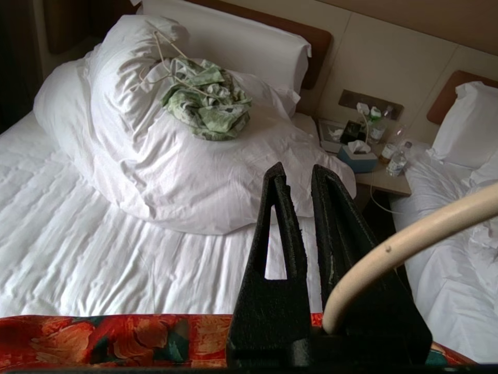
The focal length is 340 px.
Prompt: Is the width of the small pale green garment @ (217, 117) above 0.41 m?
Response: No

